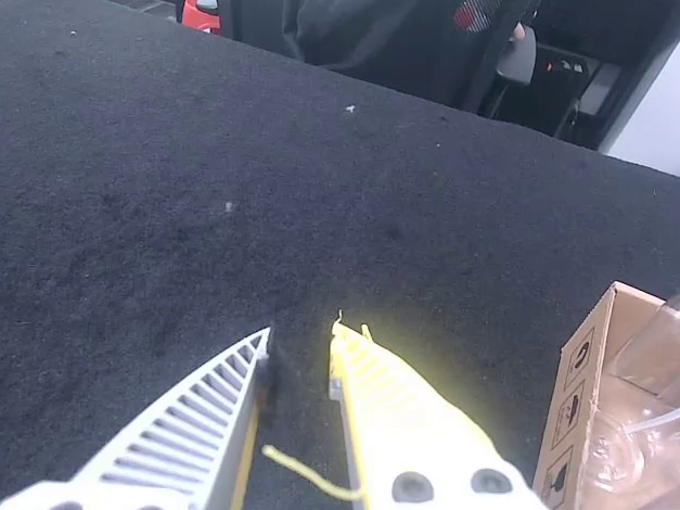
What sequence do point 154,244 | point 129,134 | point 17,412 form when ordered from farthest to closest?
point 129,134
point 154,244
point 17,412

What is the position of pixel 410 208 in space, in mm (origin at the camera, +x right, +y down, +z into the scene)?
(46, -30, 324)

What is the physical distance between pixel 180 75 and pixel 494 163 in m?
0.257

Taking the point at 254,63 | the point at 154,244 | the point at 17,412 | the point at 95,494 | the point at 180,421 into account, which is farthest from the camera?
the point at 254,63

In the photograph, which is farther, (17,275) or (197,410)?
(17,275)

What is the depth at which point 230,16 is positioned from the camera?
0.653m

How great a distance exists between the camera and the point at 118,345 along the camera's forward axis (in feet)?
0.741

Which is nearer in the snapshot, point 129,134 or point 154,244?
point 154,244

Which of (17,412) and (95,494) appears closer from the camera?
(95,494)

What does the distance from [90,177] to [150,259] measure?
80mm

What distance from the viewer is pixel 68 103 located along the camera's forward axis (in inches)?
13.66

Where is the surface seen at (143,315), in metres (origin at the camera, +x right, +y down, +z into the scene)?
(-0.095, 0.029, 0.239)

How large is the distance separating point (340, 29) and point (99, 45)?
0.801ft

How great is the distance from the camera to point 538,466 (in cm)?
21.4

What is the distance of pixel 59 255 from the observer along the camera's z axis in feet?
0.837

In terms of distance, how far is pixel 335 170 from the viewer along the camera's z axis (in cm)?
33.9

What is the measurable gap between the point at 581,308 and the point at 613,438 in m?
0.077

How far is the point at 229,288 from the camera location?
10.14 inches

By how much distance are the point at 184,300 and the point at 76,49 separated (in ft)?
0.925

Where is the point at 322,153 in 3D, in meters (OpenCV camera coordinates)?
(-0.012, -0.073, 0.352)

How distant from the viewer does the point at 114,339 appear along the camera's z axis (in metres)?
0.228

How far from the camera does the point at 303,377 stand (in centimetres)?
22.9

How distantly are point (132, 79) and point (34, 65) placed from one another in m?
0.076
